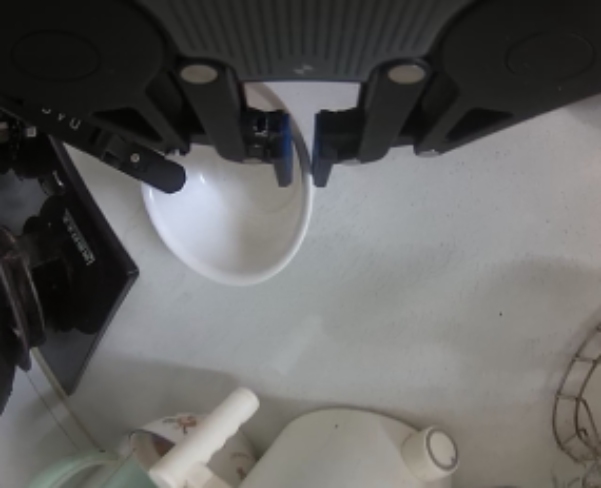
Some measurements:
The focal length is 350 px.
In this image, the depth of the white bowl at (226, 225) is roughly 21.1 cm.
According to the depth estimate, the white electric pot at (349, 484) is 17.6 cm from the camera.
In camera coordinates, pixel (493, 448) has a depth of 21.1 cm.
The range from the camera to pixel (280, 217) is 19.9 cm.
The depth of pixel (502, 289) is 18.8 cm.
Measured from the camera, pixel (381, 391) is 24.1 cm away.
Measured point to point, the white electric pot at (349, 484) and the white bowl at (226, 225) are 17.7 cm apart.
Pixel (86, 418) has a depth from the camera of 53.3 cm.
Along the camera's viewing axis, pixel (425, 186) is 19.4 cm out.
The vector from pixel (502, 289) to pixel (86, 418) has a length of 71.1 cm.
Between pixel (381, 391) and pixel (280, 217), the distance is 14.9 cm.
